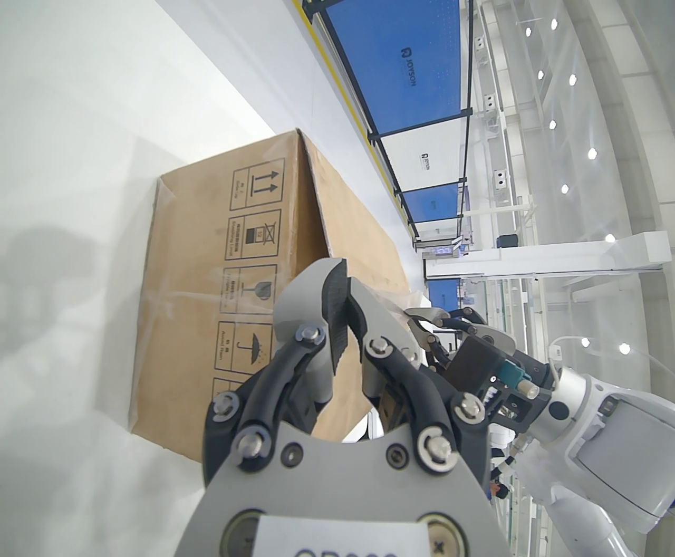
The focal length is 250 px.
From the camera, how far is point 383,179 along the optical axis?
11.556 ft

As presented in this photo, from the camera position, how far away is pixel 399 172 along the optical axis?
3.57 m

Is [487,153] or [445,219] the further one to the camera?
[487,153]

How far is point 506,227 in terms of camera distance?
5.99 m

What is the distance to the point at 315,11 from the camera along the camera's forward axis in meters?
1.69

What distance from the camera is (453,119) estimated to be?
260.9 centimetres

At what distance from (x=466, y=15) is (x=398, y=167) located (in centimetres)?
182.7

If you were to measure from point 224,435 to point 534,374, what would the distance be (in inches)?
10.23

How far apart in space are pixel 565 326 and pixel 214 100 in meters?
7.78

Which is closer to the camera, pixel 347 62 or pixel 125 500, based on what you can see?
pixel 125 500

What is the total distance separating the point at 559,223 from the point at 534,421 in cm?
717.3

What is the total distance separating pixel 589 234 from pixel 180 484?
689.9 cm

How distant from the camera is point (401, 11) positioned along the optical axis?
1672 millimetres

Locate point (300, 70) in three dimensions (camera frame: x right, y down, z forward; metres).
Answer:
(-0.300, -1.379, 1.617)

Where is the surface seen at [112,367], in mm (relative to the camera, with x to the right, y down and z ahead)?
(-192, 74, 197)

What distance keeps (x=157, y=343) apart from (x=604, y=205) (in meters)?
6.73

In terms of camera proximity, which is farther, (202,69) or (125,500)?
(202,69)

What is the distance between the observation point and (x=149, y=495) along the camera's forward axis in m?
0.21

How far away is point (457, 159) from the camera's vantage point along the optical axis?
10.606 ft

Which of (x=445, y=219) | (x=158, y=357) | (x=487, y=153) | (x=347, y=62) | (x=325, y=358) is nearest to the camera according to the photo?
(x=325, y=358)

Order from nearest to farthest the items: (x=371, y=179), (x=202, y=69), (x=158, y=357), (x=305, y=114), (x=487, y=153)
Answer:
(x=158, y=357) < (x=202, y=69) < (x=305, y=114) < (x=371, y=179) < (x=487, y=153)

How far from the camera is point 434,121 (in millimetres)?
2647

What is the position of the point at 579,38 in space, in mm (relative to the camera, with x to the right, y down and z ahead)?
(4668, -4798, 4275)
